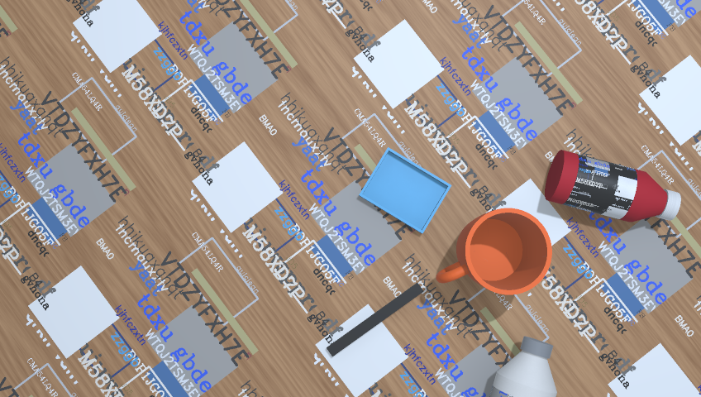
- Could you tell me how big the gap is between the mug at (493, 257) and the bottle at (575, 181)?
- 3.7 cm.
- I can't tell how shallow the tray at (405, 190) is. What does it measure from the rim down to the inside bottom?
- 0.8 cm.
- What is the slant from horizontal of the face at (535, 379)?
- 33°.
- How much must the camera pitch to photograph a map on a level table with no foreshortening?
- 3°.
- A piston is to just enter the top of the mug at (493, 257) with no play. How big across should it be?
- 7.2 cm.
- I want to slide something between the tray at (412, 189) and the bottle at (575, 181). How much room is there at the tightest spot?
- 9.8 cm.
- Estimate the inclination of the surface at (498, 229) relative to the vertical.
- 90°.
